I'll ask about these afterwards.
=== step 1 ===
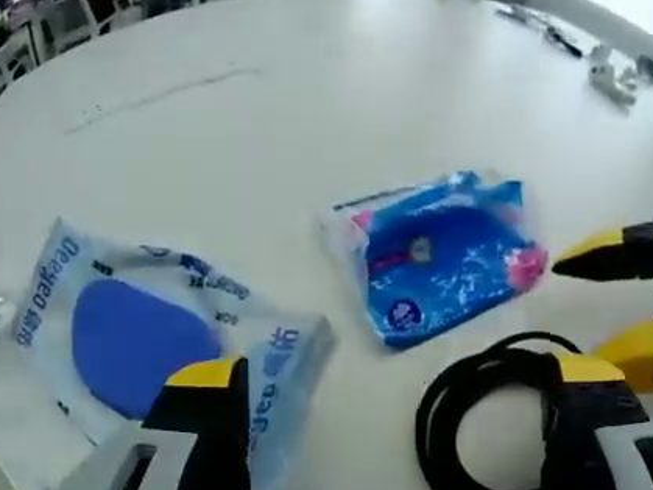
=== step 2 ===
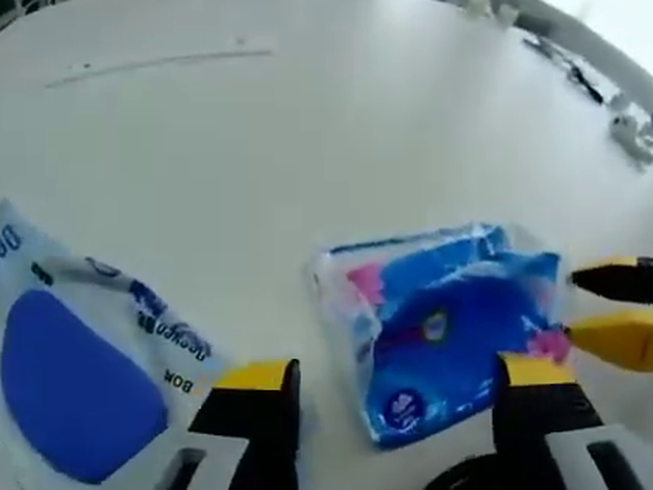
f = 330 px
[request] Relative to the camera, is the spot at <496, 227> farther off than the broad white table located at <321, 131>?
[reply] No.
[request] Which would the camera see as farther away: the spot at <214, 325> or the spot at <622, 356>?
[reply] The spot at <214, 325>, by depth.
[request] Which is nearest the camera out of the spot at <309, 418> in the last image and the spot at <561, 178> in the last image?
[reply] The spot at <309, 418> in the last image sits closer.
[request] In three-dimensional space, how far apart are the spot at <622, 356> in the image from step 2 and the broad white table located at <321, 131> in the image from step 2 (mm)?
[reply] Around 246 mm.
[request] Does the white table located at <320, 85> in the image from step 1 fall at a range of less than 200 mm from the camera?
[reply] No.
